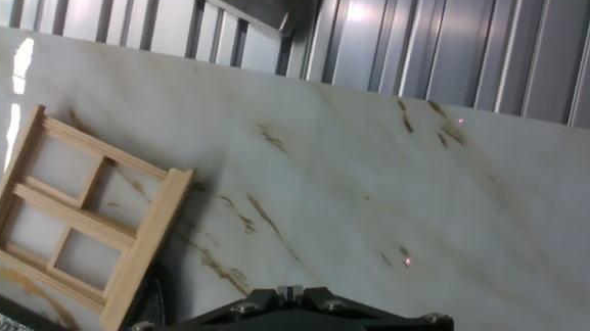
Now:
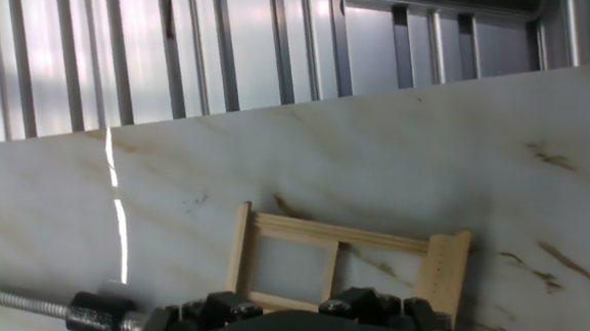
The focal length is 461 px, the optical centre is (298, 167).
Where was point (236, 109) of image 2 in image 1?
[61, 34]
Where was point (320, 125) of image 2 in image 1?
[120, 65]
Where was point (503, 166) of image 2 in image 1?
[240, 134]
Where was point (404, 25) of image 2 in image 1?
[202, 11]
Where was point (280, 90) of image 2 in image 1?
[98, 29]
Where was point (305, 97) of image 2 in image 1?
[115, 40]
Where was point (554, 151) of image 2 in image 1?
[275, 134]
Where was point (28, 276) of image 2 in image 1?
out of view
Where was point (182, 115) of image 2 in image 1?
[16, 25]
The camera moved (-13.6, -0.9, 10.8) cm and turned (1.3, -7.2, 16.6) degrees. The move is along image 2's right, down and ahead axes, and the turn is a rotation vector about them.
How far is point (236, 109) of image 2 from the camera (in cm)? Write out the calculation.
In image 1: (61, 34)
Lens distortion: small
Corrected for the turn = (61, 34) rotated by (-1.3, 7.2, -16.6) degrees = (106, 113)
Parallax in x = 106 - 236 = -130 px
Pixels from centre = 106 - 298 = -192 px
Depth = (focal length × move right - pixels from centre × move ahead) / parallax = (461 × (-13.6) - (-192) × 10.8) / (-130) = (-6269.6 - (-2073.6)) / (-130) = -4196 / (-130) = 32.3 cm
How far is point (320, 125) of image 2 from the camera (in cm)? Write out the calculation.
In image 1: (120, 65)
Lens distortion: small
Corrected for the turn = (120, 65) rotated by (-1.3, 7.2, -16.6) degrees = (165, 124)
Parallax in x = 165 - 320 = -155 px
Pixels from centre = 165 - 298 = -133 px
Depth = (focal length × move right - pixels from centre × move ahead) / parallax = (461 × (-13.6) - (-133) × 10.8) / (-155) = (-6269.6 - (-1436.4)) / (-155) = -4833.2 / (-155) = 31.2 cm
